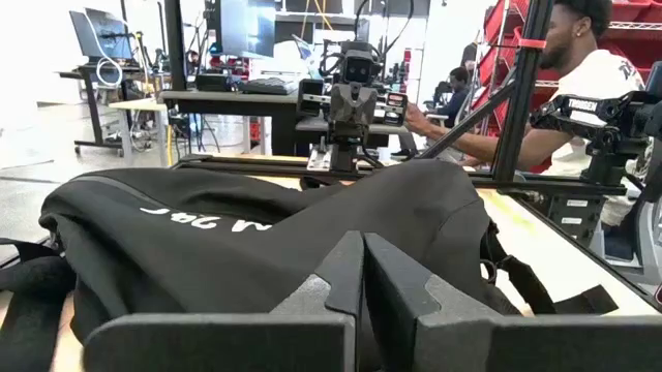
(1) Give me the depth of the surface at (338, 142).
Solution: Roughly 74.9 centimetres.
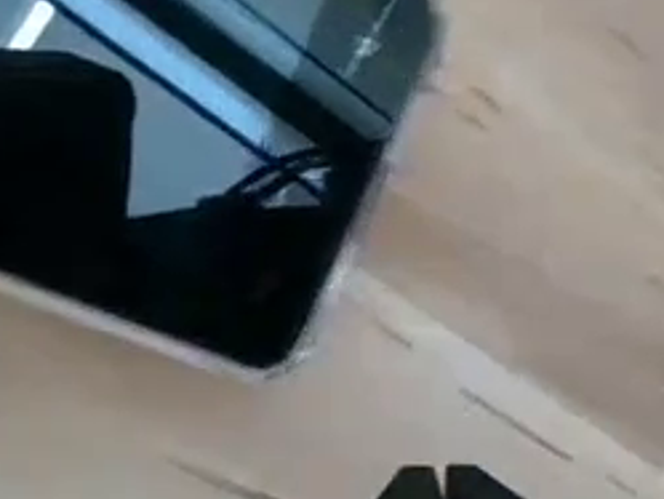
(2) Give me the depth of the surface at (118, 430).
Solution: Roughly 14.9 centimetres.
